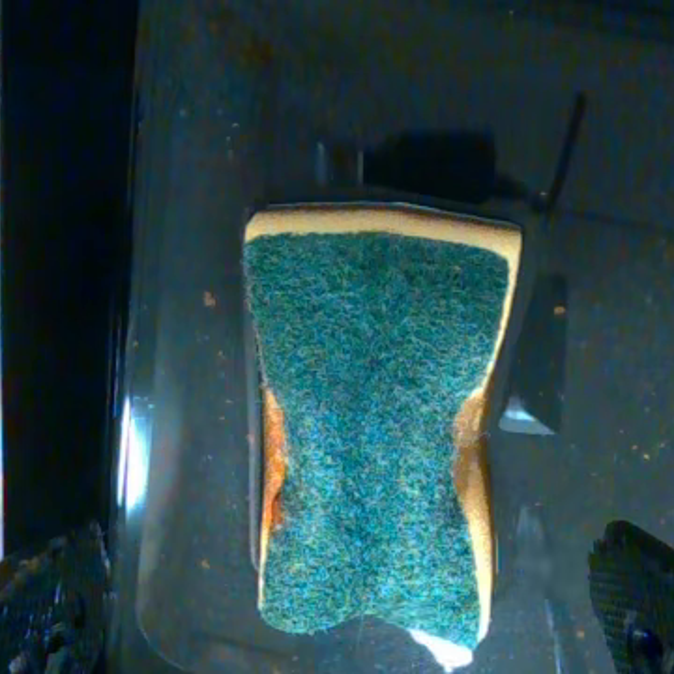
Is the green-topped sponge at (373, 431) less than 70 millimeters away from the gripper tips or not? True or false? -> true
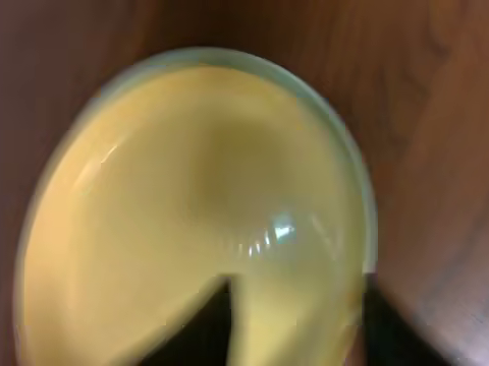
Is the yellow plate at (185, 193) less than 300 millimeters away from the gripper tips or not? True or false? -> true
